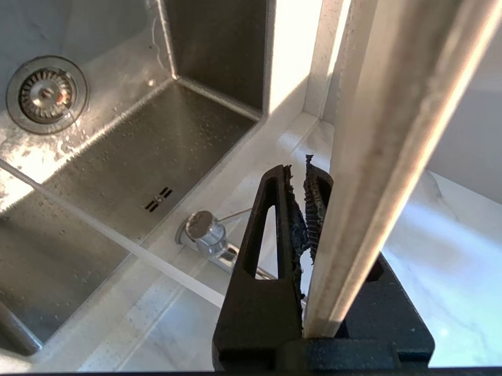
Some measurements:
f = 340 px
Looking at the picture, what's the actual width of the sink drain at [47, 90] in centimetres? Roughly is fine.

11cm

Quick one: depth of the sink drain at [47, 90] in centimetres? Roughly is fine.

47cm

